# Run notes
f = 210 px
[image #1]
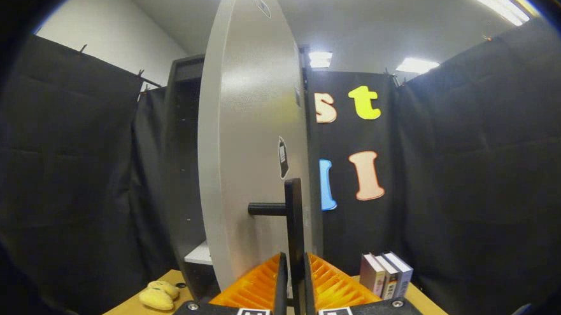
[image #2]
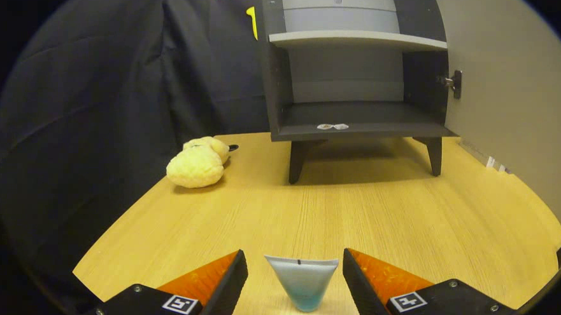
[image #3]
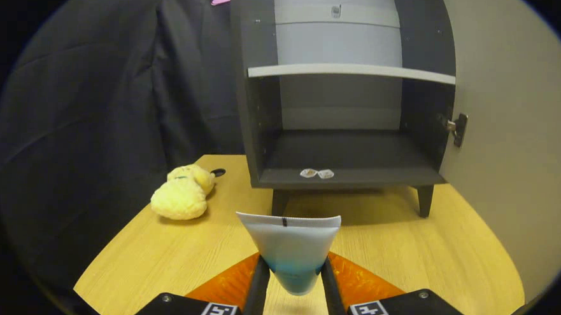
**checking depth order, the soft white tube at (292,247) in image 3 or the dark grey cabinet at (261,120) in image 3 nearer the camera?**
The soft white tube.

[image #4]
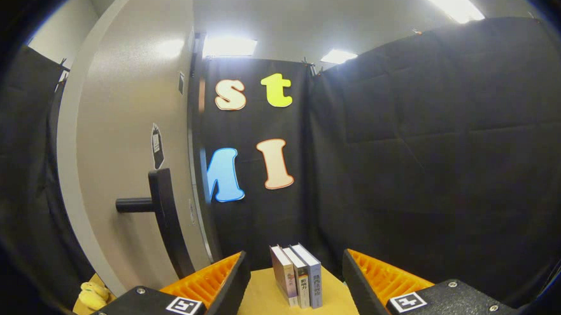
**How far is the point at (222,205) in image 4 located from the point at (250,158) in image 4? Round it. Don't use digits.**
Thirty-five centimetres.

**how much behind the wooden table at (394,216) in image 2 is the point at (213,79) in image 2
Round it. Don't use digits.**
Fifty-six centimetres.

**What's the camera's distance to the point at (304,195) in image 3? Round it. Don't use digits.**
Forty-seven centimetres.

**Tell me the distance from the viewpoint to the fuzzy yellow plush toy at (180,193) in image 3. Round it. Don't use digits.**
Thirty-nine centimetres.

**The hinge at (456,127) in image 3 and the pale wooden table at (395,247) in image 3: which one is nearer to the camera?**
The hinge.

